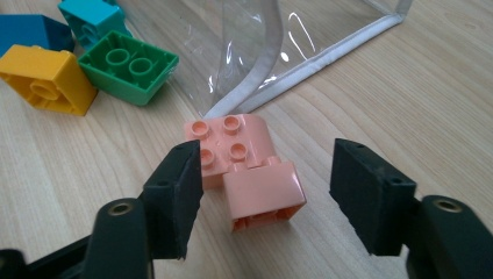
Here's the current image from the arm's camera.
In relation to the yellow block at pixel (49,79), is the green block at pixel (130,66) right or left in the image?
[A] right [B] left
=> A
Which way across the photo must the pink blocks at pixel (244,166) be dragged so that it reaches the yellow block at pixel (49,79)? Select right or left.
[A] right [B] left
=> B
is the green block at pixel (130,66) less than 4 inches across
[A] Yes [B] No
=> A
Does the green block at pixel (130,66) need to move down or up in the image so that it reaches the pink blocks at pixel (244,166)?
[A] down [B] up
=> A
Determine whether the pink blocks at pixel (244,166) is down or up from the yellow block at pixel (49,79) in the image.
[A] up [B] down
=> B
